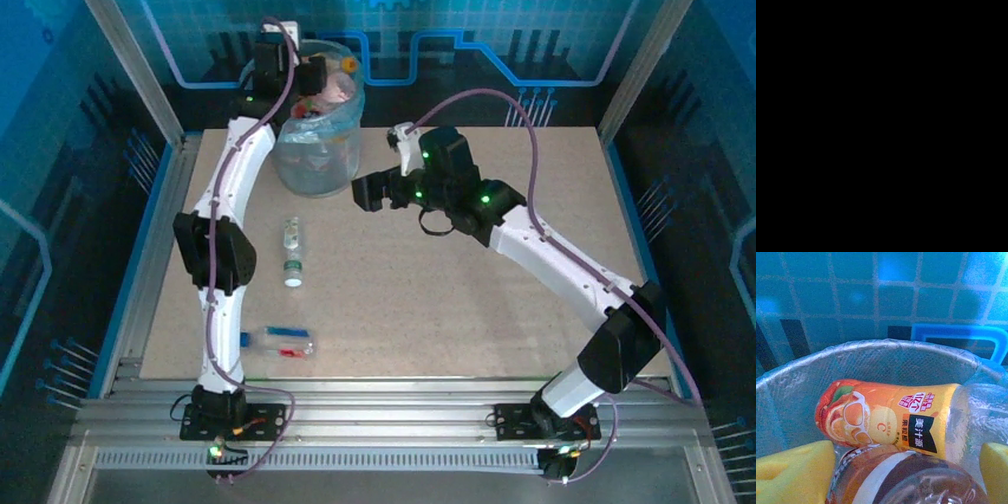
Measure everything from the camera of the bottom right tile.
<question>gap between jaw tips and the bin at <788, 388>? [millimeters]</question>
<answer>Estimated at 126mm.</answer>
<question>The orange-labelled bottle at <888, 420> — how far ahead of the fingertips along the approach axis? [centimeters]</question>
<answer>5.2cm more.</answer>
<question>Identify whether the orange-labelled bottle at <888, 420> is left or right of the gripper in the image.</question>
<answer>From what I can see, left.</answer>
